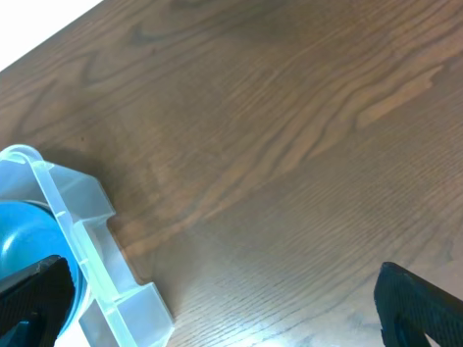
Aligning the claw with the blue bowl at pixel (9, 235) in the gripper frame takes 256 millimeters to the left and 161 millimeters down.
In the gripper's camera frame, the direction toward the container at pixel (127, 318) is down.
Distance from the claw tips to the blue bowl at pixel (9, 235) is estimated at 387 millimeters.
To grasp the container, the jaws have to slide left.
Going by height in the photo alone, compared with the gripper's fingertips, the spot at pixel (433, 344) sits lower.
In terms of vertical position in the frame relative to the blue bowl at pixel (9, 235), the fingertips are further down.
